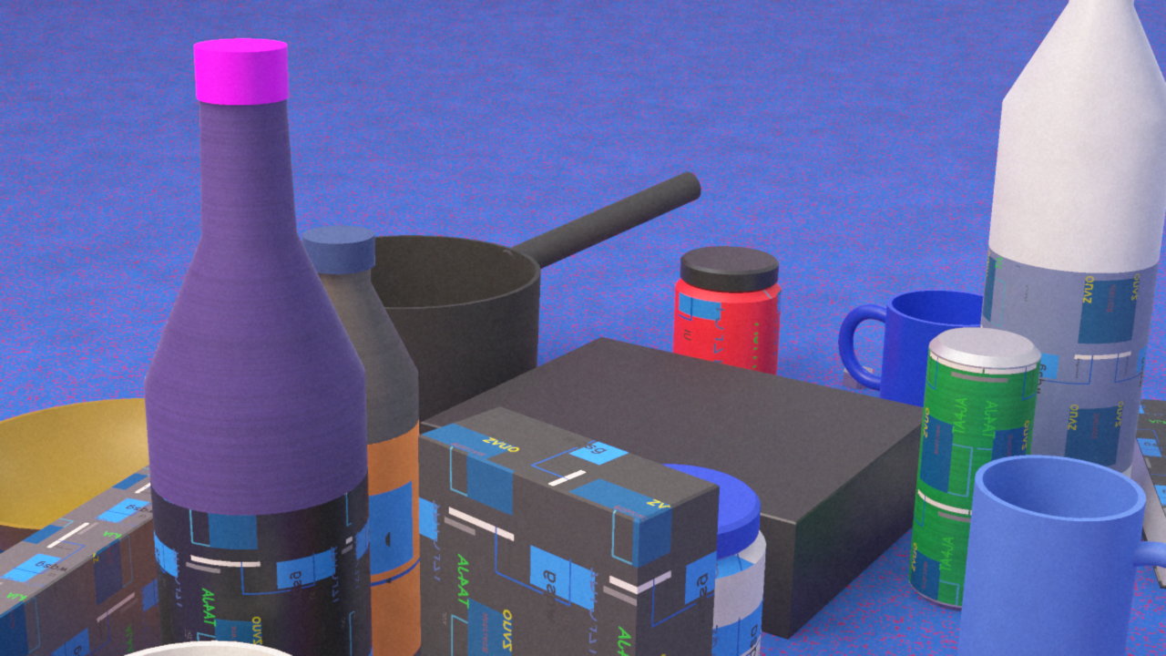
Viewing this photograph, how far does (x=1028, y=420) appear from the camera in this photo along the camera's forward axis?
78.0 cm

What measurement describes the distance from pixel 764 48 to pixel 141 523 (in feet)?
6.932

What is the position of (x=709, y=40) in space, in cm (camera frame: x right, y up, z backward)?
(21.3, 48.5, -274.1)

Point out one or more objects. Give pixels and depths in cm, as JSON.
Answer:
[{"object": "can", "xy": [962, 439], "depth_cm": 77.7}, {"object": "bottle", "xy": [257, 399], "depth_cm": 53.3}]

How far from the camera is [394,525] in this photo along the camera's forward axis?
69.6 cm

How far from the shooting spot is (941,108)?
7.079ft

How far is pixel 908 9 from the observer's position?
10.550ft

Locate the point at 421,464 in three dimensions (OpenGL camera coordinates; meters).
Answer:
(-0.054, -0.046, -0.544)

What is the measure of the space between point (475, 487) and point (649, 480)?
0.059 metres

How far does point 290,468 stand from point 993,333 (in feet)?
1.305

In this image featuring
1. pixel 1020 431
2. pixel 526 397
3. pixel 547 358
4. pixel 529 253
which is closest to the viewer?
pixel 1020 431

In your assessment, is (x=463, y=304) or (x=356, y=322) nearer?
(x=356, y=322)

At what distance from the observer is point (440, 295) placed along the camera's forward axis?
111.8 centimetres

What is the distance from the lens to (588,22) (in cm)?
293.9

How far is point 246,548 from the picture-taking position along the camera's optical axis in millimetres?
547

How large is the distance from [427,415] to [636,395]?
0.452 ft

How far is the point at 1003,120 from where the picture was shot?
0.850 meters

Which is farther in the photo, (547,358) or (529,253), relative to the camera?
(547,358)
